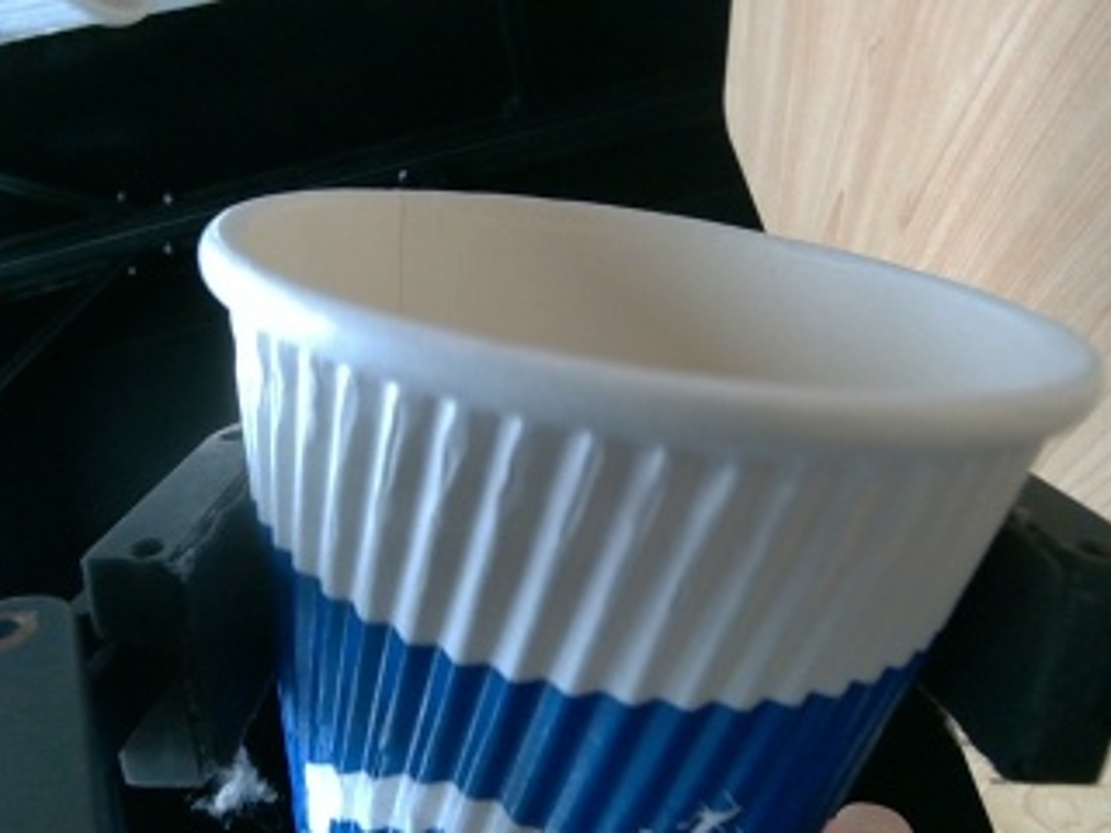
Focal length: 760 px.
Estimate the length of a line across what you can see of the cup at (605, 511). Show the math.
True size ≈ 6.1 cm
Edges: (258, 511), (1005, 511)
Size in the image = 1005 − 258 = 747 px
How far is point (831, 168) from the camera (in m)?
0.388
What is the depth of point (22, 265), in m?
1.451
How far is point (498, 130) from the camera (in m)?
1.377
